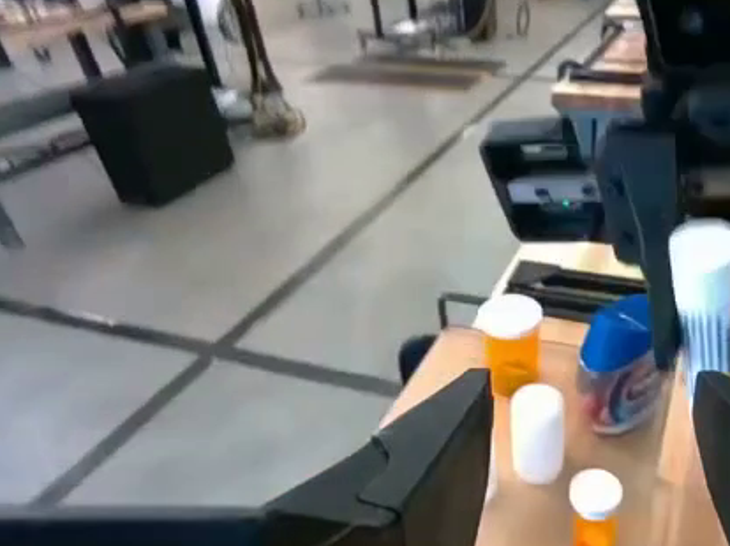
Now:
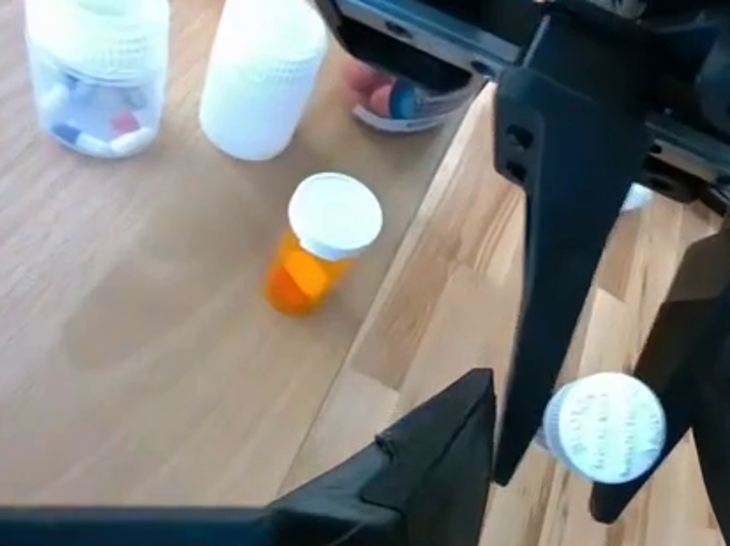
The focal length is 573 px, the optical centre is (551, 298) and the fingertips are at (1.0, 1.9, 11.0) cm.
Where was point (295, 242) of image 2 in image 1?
[580, 518]
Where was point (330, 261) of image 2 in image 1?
[603, 521]
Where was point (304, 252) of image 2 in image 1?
[587, 523]
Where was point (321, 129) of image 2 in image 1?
[579, 447]
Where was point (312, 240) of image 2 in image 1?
[588, 511]
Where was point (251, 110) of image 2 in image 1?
[538, 452]
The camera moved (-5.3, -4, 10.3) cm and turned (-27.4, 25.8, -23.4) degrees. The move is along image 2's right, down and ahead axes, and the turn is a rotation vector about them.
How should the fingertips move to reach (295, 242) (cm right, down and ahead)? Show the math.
In image 1: (580, 518)
Lens distortion: small
With the camera's turn undone = (580, 518) rotated by (27.4, -25.8, 23.4) degrees = (278, 181)
Parallax in y = 181 - 242 = -61 px
Pixels from centre = 181 - 298 = -117 px
Depth = (focal length * move down - pixels from centre * move ahead) / parallax = (573 * (-4) - (-117) * 10.3) / (-61) = (-2292 - (-1205.1)) / (-61) = -1086.9 / (-61) = 17.8 cm
Right of the camera = (x - centre x) * depth / focal length = (295 - 551) * 17.8 / 573 = -8.0 cm
Down from the camera = (y - centre y) * depth / focal length = (242 - 298) * 17.8 / 573 = -1.7 cm
From the fingertips = (right, down, depth) - fingertips = (-8.0, -1.7, 17.8) - (1.0, 1.9, 11.0) = (-9.0, -3.6, 6.8) cm
Between the fingers? no
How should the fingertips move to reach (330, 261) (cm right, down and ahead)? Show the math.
In image 1: (603, 521)
Lens distortion: small
With the camera's turn undone = (603, 521) rotated by (27.4, -25.8, 23.4) degrees = (303, 193)
Parallax in y = 193 - 261 = -68 px
Pixels from centre = 193 - 298 = -105 px
Depth = (focal length * move down - pixels from centre * move ahead) / parallax = (573 * (-4) - (-105) * 10.3) / (-68) = (-2292 - (-1081.5)) / (-68) = -1210.5 / (-68) = 17.8 cm
Right of the camera = (x - centre x) * depth / focal length = (330 - 551) * 17.8 / 573 = -6.9 cm
Down from the camera = (y - centre y) * depth / focal length = (261 - 298) * 17.8 / 573 = -1.1 cm
From the fingertips = (right, down, depth) - fingertips = (-6.9, -1.1, 17.8) - (1.0, 1.9, 11.0) = (-7.9, -3.0, 6.8) cm
Between the fingers? no
